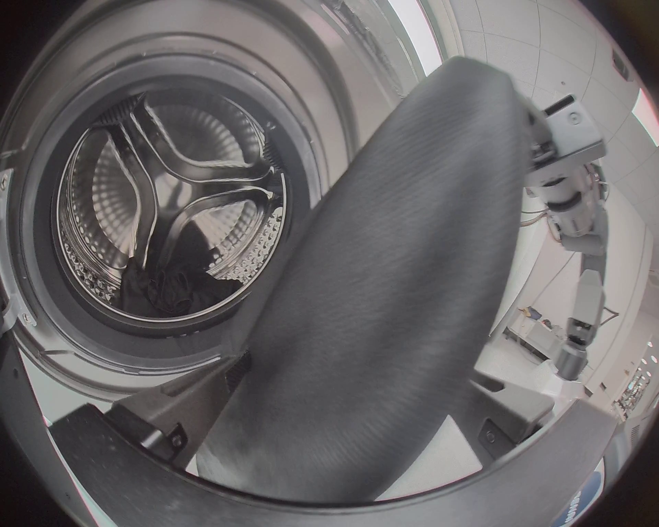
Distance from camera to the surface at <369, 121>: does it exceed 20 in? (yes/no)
No.

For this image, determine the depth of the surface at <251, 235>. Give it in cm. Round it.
49 cm.

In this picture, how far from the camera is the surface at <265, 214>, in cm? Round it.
48 cm.

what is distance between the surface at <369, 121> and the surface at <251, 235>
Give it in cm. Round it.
42 cm.

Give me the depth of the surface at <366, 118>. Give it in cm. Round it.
19 cm.

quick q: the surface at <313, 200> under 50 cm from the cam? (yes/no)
Yes.

